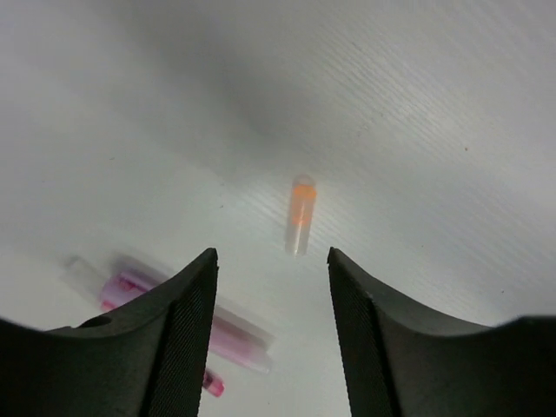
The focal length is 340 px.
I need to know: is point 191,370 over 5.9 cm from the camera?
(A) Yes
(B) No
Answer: A
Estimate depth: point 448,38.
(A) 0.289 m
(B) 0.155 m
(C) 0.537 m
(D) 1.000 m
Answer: B
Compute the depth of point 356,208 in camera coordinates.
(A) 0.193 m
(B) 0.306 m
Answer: A
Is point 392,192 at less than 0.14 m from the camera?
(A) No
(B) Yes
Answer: A
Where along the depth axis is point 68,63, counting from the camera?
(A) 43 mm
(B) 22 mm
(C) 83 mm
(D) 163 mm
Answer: D
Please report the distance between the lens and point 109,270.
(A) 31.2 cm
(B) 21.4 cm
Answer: B
